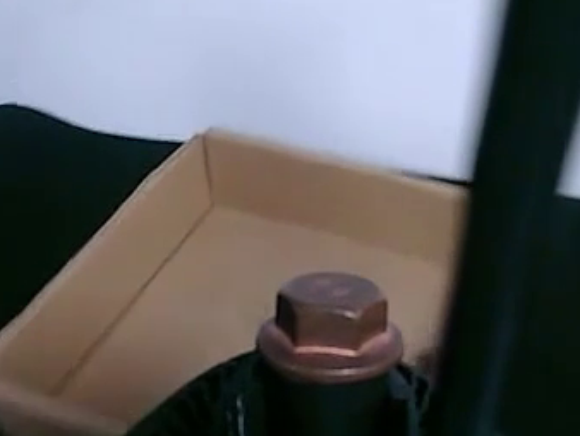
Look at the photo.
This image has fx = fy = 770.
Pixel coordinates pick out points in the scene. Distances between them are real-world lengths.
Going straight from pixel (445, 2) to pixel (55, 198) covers 21.4 cm.
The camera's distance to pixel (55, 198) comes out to 40.7 cm.
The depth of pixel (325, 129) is 40.9 cm.
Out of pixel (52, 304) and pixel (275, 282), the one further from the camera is pixel (275, 282).
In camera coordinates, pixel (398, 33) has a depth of 36.3 cm.
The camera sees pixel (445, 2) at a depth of 34.7 cm.
